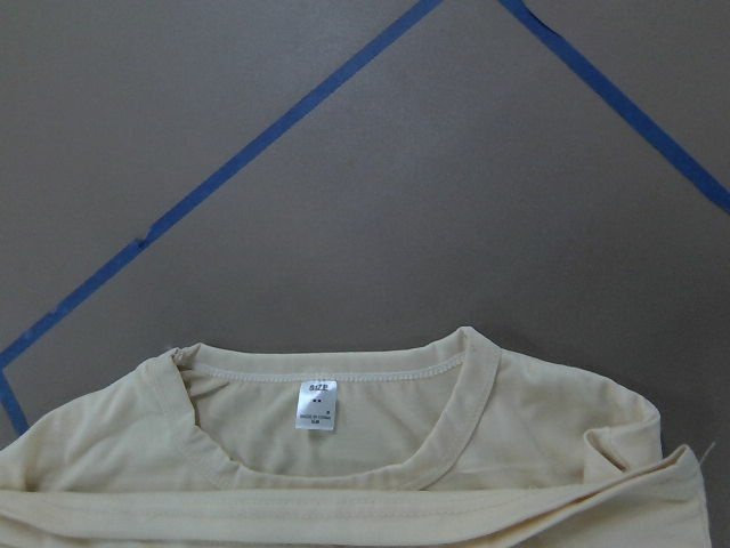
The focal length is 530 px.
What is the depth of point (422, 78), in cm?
31.5
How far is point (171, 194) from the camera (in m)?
0.333
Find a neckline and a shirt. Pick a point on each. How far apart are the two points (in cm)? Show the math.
Neckline: at (464, 347), depth ≈ 27.3 cm
Shirt: at (460, 440), depth ≈ 27.0 cm
Offset in the image plane ≈ 4.7 cm
Depth offset = 27.3 - 27.0 = 0.3 cm
Total distance = sqrt(offset in the image plane^2 + depth offset^2) = sqrt(4.7^2 + 0.3^2) = 4.7 cm
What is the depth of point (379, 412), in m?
0.281
